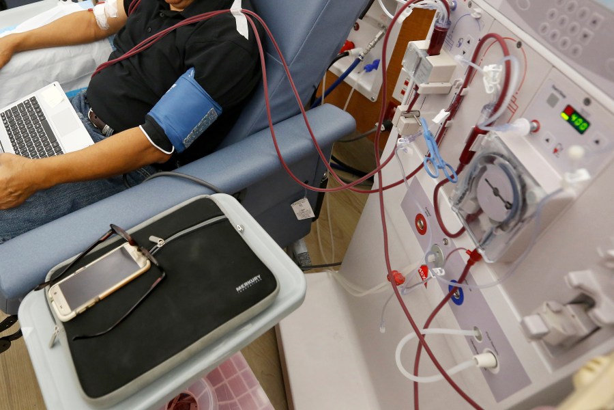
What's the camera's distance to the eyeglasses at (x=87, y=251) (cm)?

~62.4 centimetres

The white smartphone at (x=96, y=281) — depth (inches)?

~22.9 inches

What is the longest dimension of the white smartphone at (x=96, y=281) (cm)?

~13.9 centimetres

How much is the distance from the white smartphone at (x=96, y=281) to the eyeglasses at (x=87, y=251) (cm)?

~6.4 centimetres

